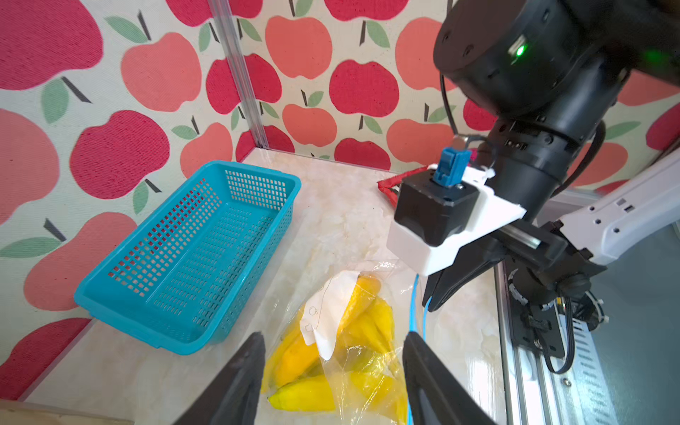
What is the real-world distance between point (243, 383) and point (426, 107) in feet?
2.11

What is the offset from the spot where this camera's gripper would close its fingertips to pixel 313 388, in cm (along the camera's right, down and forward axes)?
(-2.4, 13.9, 17.1)

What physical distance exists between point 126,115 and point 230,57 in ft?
1.04

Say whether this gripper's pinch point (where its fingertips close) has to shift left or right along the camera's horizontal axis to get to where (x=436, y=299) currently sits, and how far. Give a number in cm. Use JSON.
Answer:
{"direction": "right", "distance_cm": 8.4}

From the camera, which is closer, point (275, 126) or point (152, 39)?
point (152, 39)

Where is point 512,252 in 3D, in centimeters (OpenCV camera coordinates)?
(11.8, 2.8, 15.8)

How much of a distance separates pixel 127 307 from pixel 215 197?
26.8 centimetres

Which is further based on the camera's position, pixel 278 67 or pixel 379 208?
pixel 278 67

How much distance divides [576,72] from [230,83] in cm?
77.5

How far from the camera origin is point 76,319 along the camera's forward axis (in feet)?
1.50

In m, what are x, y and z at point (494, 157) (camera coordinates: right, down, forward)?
(0.111, -0.033, 0.166)

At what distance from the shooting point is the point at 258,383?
8.8cm

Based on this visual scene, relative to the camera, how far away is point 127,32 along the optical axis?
1.498 feet

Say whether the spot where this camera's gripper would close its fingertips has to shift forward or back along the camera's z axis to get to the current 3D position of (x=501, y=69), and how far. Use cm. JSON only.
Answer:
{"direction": "forward", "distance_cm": 2.4}

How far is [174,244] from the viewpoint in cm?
51.4

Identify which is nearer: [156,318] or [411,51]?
[156,318]

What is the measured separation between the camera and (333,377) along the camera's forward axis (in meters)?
0.25

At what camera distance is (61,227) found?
41.7cm

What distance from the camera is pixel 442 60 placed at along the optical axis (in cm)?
14.5

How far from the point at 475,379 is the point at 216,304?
18.00 inches

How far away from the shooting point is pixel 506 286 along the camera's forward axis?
0.45 metres

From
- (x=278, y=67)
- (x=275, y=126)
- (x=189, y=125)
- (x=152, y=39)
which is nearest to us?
(x=152, y=39)

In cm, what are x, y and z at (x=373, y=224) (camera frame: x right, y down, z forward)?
(9.0, 3.6, 56.7)

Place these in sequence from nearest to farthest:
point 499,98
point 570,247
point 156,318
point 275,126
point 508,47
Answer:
point 508,47 < point 499,98 < point 570,247 < point 156,318 < point 275,126

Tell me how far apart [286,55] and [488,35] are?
633 mm

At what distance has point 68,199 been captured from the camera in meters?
0.42

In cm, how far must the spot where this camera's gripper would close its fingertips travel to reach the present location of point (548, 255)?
13.9
